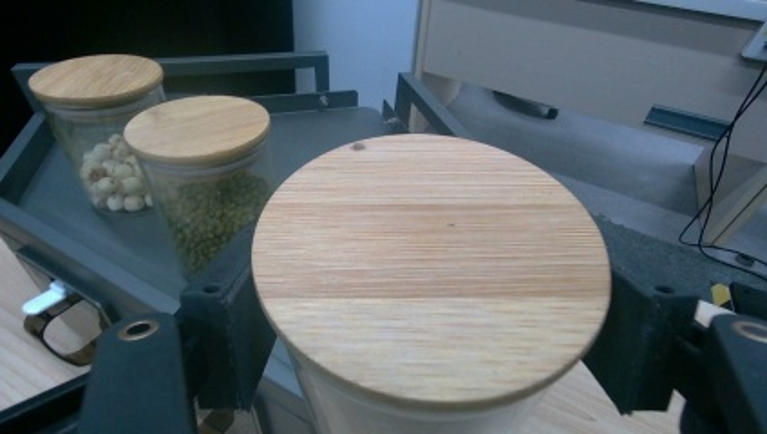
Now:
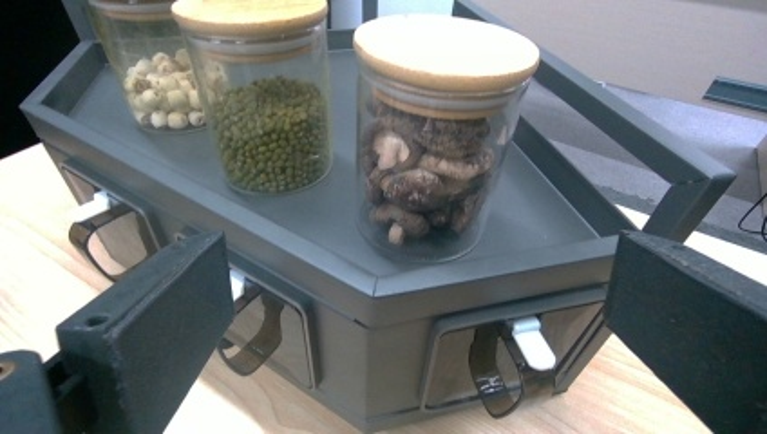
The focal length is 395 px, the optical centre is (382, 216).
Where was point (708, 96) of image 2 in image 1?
[648, 121]
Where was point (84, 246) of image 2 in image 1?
[39, 336]
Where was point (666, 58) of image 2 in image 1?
[610, 86]
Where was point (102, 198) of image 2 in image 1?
[58, 288]
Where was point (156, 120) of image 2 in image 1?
[112, 204]
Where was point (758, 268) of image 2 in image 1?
hidden
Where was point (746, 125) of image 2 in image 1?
[684, 143]
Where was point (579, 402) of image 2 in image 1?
out of view
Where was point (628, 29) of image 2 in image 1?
[575, 59]
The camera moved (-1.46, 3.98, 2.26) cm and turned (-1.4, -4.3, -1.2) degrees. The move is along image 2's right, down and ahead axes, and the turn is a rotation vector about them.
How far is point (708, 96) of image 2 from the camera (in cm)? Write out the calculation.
Same point in image 1: (648, 121)
Lens distortion: small
Corrected for the turn = (648, 121) rotated by (1.4, 4.3, 1.2) degrees = (698, 111)
Disparity in y = 111 - 96 = 15 px
Pixels from centre = 111 - 216 = -105 px
Depth = (focal length × move down - pixels from centre × move ahead) / disparity = (395 × 3.98 - (-105) × 2.26) / 15 = (1572.1 - (-237.3)) / 15 = 1809.4 / 15 = 120.6 cm
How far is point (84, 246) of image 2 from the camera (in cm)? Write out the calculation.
Same point in image 1: (39, 336)
Lens distortion: small
Corrected for the turn = (39, 336) rotated by (1.4, 4.3, 1.2) degrees = (88, 312)
Disparity in y = 312 - 246 = 66 px
Pixels from centre = 312 - 216 = 96 px
Depth = (focal length × move down - pixels from centre × move ahead) / disparity = (395 × 3.98 - 96 × 2.26) / 66 = (1572.1 - 216.96) / 66 = 1355.14 / 66 = 20.5 cm
